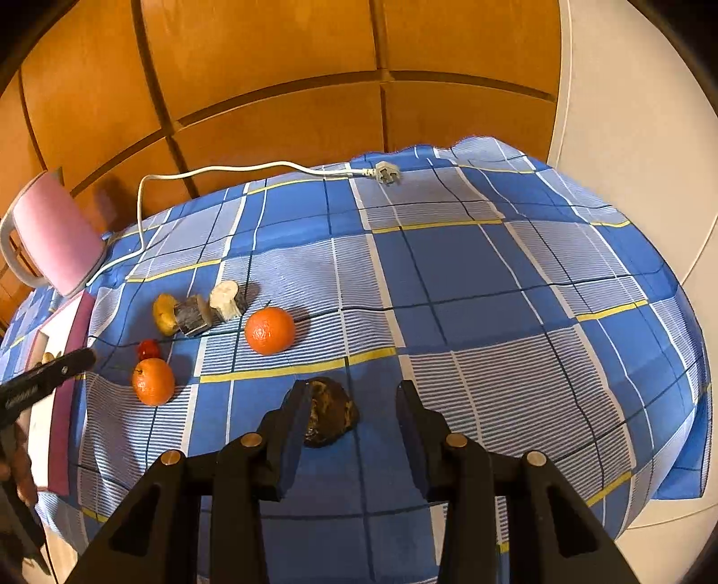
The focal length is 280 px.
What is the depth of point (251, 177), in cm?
43.1
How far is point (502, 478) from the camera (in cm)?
6.1
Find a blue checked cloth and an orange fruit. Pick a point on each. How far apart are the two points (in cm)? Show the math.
Blue checked cloth: pixel (484, 278), depth: about 23.8 cm
Orange fruit: pixel (270, 327), depth: about 19.1 cm
Gap across the image: about 18.8 cm
Depth gap = 23.8 - 19.1 = 4.7 cm
Straight-line distance = sqrt(gap across the image^2 + depth gap^2) = sqrt(18.8^2 + 4.7^2) = 19.4 cm
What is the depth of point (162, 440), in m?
0.163
